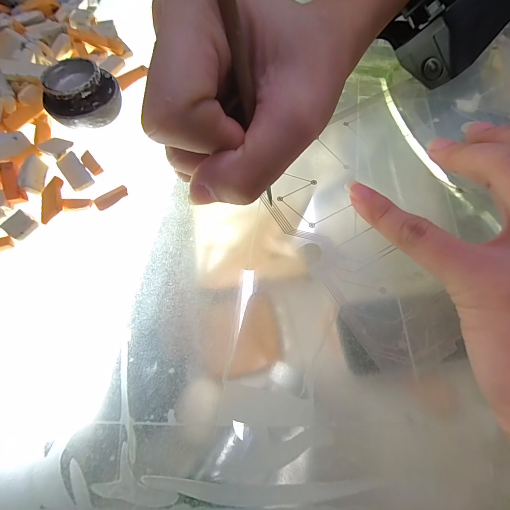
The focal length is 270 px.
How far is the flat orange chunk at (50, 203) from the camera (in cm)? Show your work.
Opposite edges: (53, 178), (51, 219)
True size ≈ 1.9 cm
Apparent size = sqrt((53 - 51)^2 + (219 - 178)^2) = 41 px
Depth = focal length * true size / apparent size = 270 * 1.9 / 41 = 12.5 cm
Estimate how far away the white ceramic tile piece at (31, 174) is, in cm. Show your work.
Opposite edges: (36, 154), (29, 192)
True size ≈ 1.8 cm
Apparent size = sqrt((36 - 29)^2 + (192 - 154)^2) = 39 px
Depth = focal length * true size / apparent size = 270 * 1.8 / 39 = 12.5 cm
